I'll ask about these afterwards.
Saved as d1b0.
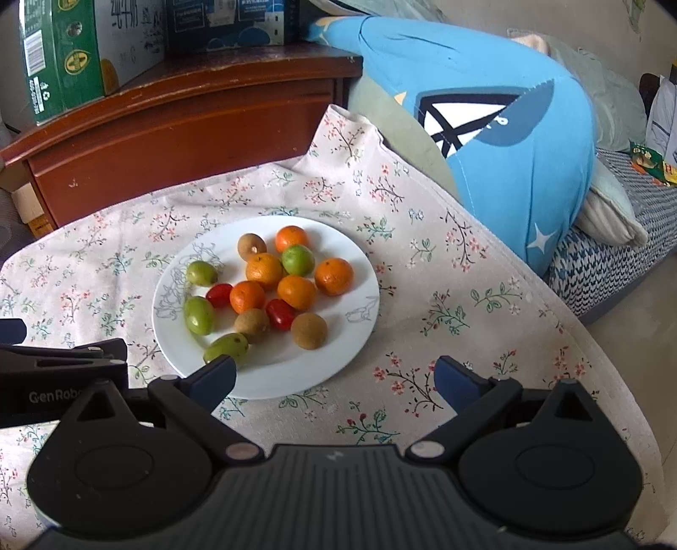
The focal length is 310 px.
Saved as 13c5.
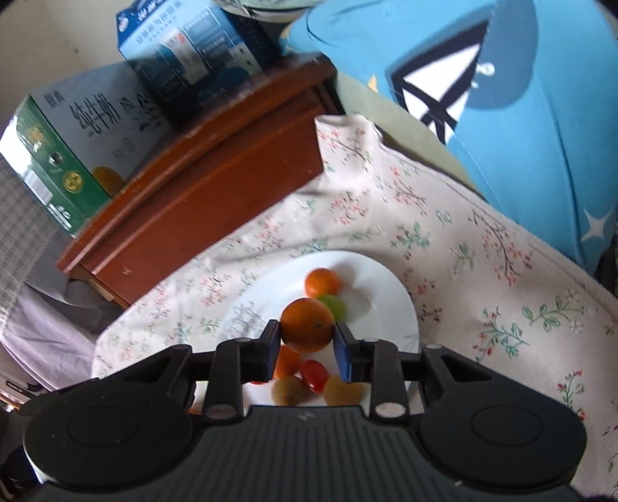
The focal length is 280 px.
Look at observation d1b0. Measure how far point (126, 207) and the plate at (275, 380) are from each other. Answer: 12.8 in
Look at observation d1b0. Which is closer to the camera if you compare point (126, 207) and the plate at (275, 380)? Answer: The plate at (275, 380)
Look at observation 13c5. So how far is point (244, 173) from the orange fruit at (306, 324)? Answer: 10.5 in
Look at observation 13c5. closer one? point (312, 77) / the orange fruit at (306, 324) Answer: The orange fruit at (306, 324)
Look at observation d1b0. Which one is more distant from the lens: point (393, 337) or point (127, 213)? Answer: Point (127, 213)
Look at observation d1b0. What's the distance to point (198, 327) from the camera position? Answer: 9.3 in
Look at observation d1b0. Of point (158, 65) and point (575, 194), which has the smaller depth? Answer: Point (575, 194)
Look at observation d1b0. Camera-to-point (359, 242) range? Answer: 13.2 in
